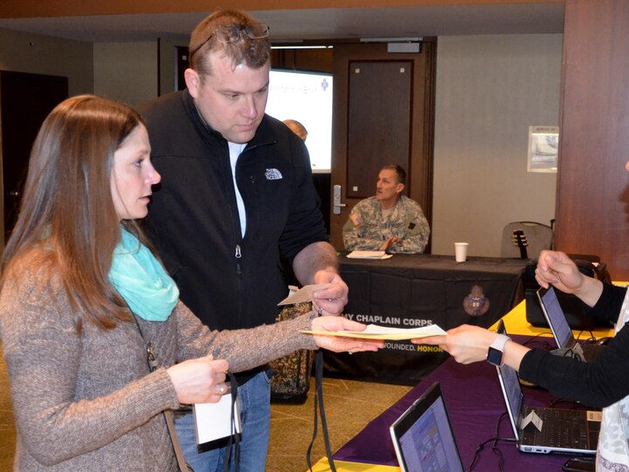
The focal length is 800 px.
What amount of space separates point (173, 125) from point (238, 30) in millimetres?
285

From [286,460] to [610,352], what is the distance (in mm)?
2560

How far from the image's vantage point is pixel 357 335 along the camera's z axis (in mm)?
1768

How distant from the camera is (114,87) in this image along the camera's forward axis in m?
9.01

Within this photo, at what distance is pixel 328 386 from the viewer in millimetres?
5425

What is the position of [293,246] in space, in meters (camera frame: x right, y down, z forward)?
(-0.06, 0.03, 2.26)

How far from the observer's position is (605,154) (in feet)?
15.3

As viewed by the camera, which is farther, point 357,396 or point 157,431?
point 357,396

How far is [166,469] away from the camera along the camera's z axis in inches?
63.8

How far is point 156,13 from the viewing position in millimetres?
6701

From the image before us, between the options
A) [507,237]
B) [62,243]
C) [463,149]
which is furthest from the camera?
[463,149]

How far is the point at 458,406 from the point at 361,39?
589cm

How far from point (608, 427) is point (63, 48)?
792 centimetres

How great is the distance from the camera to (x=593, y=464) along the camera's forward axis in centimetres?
209

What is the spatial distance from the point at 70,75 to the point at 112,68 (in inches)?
18.2

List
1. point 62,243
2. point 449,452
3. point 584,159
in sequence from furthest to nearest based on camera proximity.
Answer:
point 584,159, point 449,452, point 62,243

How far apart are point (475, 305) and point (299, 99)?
146 inches

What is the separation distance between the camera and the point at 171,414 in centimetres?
167

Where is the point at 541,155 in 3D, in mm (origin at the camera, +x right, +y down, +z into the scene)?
(2168, -771, 7629)

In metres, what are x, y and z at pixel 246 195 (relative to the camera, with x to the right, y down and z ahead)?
(-0.17, -0.10, 2.01)

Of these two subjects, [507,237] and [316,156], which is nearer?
[507,237]

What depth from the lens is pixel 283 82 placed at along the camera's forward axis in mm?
8058

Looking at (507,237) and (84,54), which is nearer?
(507,237)
